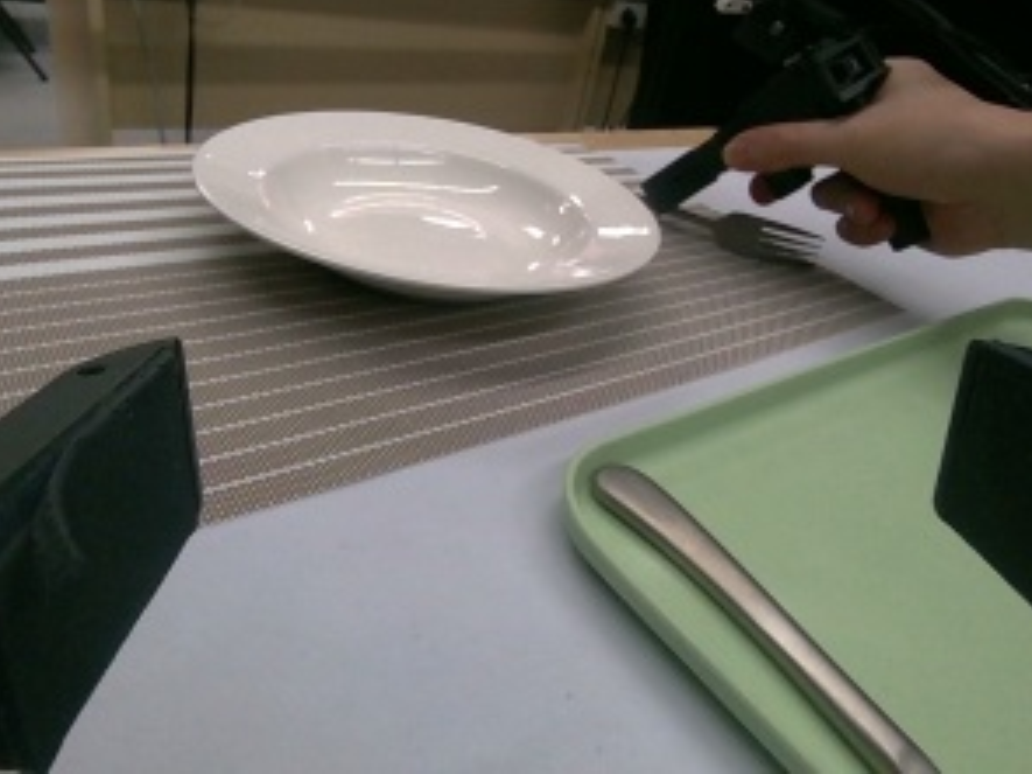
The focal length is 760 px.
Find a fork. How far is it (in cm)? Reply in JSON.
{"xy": [757, 239], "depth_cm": 45.4}
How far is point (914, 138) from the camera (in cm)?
35.3
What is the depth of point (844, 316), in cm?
39.8
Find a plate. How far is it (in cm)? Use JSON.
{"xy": [439, 204], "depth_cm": 40.7}
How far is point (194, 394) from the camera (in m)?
0.249
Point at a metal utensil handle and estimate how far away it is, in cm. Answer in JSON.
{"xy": [627, 492], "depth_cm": 23.1}
